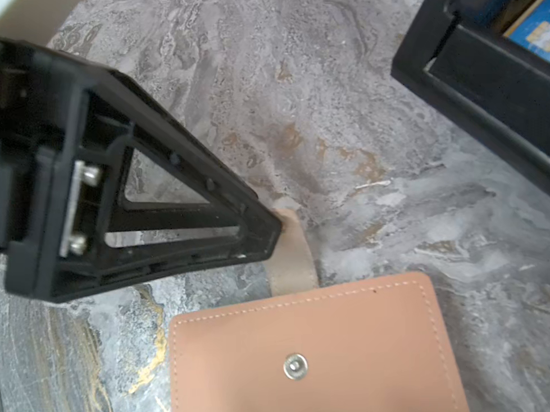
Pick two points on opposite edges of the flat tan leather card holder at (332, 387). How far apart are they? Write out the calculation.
Actual span ≈ 10.5 cm
Opposite edges: (169, 370), (457, 367)
Span in pixels = sqrt((457 - 169)^2 + (370 - 367)^2) = 288 px
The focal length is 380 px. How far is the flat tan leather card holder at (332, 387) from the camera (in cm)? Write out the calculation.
Depth = focal length * actual span / span in pixels = 380 * 10.5 / 288 = 13.9 cm
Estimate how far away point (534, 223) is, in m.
0.147
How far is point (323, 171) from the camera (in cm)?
18.7
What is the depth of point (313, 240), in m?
0.177
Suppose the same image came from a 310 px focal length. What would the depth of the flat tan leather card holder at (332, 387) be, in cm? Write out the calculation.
Depth = focal length * actual span / span in pixels = 310 * 10.5 / 288 = 11.3 cm
